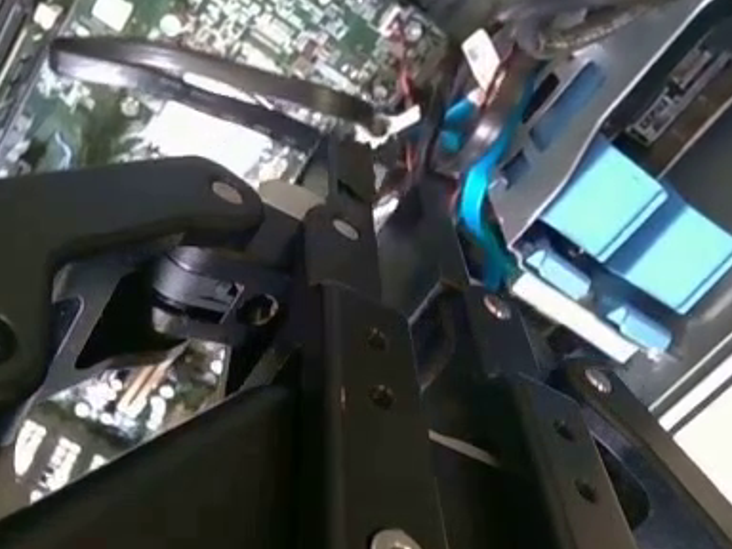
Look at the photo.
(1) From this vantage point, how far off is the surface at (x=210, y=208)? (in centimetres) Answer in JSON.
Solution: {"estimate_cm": 10.6}
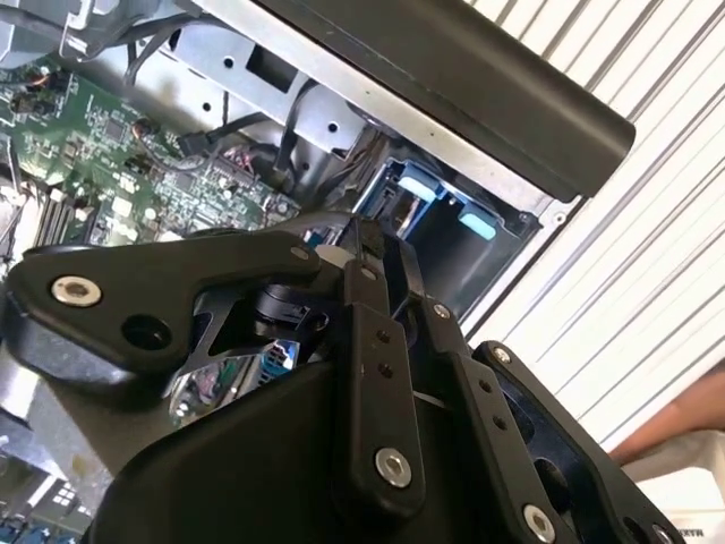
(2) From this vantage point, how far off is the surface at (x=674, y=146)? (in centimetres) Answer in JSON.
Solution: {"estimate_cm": 32.2}
